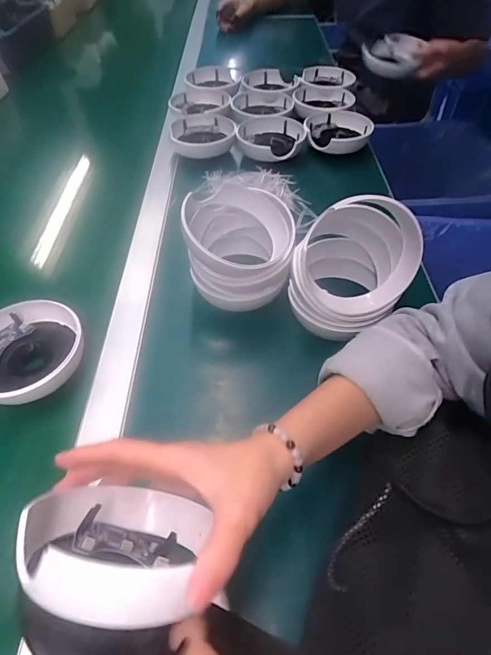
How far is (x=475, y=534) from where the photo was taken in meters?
0.272

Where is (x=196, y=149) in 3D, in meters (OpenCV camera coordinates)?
(-0.082, -0.300, 0.676)

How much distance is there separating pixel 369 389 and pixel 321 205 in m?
0.403

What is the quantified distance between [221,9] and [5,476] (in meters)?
1.314

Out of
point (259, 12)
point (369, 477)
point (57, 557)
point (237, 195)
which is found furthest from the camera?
point (259, 12)

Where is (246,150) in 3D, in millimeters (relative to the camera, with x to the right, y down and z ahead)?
(1, -296, 669)

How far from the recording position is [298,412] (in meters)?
0.285

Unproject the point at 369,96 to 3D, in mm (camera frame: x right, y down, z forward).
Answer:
(334, -625, 1082)

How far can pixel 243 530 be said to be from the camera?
20.9 centimetres

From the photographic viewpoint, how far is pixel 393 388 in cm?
30.6

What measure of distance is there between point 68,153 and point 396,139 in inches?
47.39

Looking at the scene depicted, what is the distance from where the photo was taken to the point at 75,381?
1041 mm

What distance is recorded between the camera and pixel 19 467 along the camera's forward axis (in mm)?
895

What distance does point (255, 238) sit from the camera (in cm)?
52.0

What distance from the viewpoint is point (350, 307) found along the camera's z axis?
1.383 feet

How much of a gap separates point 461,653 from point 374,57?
100.2 cm

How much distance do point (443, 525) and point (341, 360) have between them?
13.4 centimetres

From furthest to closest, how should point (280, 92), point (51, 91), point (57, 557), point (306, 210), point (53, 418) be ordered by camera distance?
point (51, 91) > point (53, 418) > point (280, 92) > point (306, 210) > point (57, 557)

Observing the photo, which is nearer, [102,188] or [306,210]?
[306,210]

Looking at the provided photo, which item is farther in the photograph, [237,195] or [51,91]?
[51,91]

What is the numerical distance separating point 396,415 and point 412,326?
0.252ft

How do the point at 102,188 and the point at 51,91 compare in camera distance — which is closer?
the point at 51,91

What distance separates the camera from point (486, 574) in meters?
0.246
